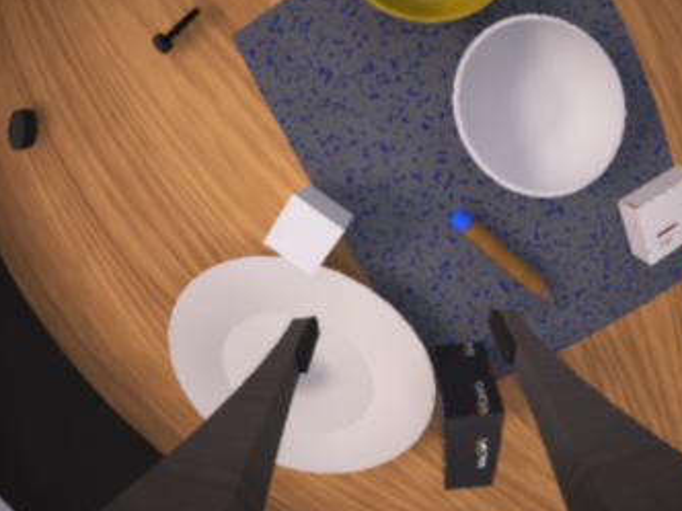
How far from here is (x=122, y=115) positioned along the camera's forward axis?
253 millimetres

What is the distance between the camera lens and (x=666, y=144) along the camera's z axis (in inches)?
6.99

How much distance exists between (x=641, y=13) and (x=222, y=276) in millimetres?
385

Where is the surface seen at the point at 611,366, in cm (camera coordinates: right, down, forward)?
(24.9, 10.9, 25.1)

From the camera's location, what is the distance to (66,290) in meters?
0.339

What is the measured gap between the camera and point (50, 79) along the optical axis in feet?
0.835

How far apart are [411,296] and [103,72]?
33.5 centimetres

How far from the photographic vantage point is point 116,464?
1.346 feet

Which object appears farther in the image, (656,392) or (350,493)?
(350,493)

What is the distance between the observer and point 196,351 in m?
0.305

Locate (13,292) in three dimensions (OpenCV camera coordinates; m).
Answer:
(-0.565, 0.061, 0.421)

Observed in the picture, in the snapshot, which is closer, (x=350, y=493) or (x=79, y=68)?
(x=79, y=68)

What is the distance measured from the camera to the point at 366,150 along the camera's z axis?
22.9cm

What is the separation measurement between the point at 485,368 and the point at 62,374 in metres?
0.606

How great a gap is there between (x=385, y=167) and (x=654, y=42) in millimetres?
237

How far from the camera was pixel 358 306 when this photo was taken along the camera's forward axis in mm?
255
